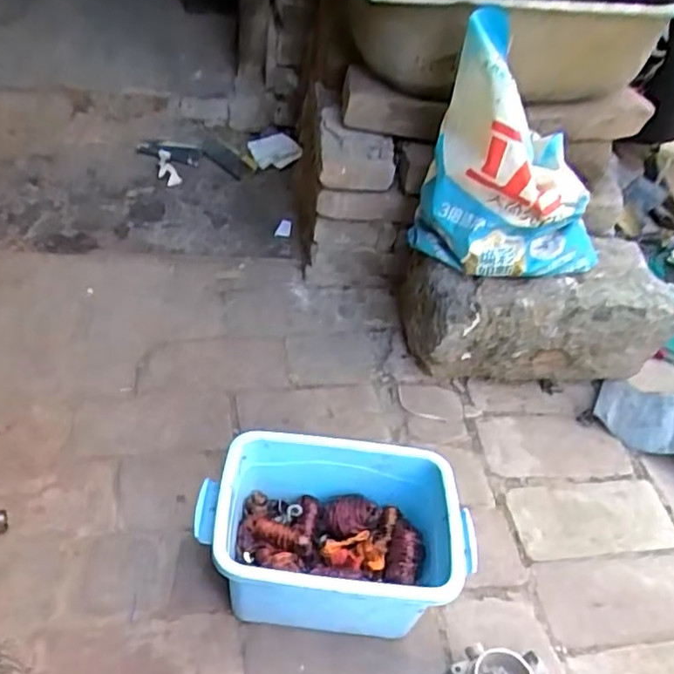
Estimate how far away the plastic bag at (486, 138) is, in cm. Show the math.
Edges: (502, 8), (502, 277)
Actual size ~ 34.3 cm
Size in the image = 277 - 8 = 269 px
Focal length ~ 650 px
Depth = focal length * actual size / size in the image = 650 * 34.3 / 269 = 82.9 cm
